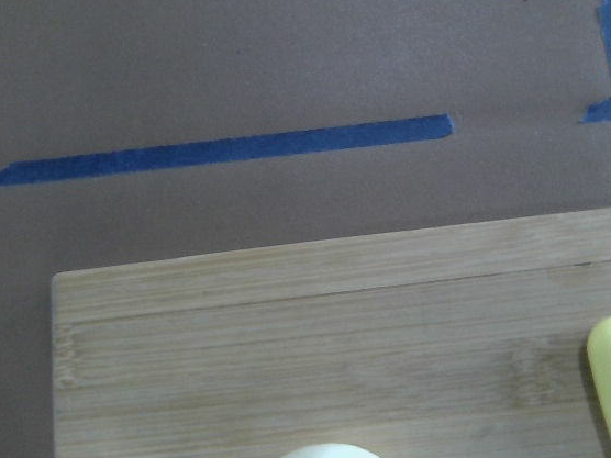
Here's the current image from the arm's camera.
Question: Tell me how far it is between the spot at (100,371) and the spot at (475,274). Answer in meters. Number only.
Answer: 0.139

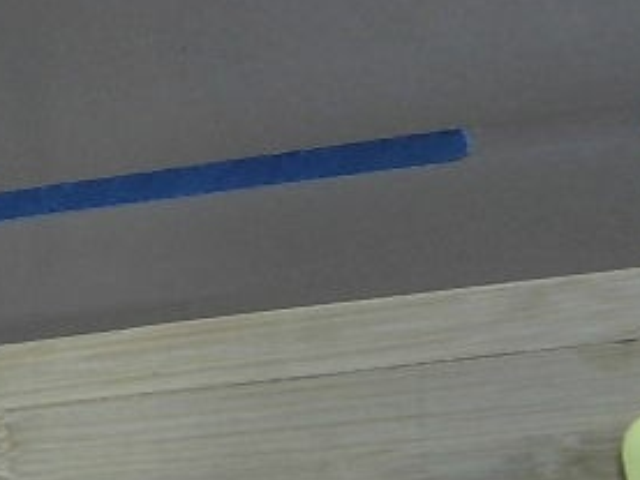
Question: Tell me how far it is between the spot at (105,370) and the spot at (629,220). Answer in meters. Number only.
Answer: 0.163

